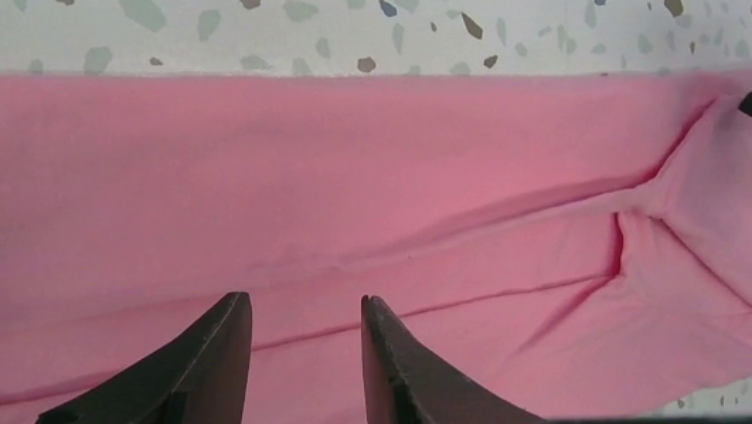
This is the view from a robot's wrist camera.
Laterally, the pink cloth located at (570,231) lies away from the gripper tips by 16 centimeters right.
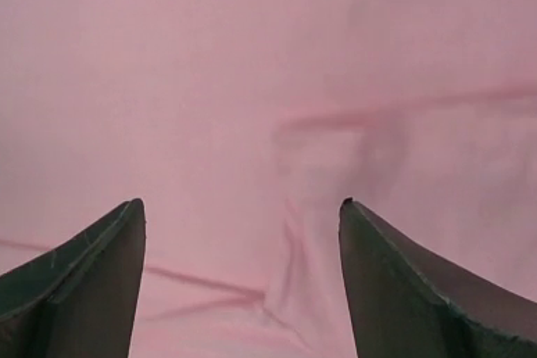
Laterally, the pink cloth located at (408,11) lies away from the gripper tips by 8 centimeters right.
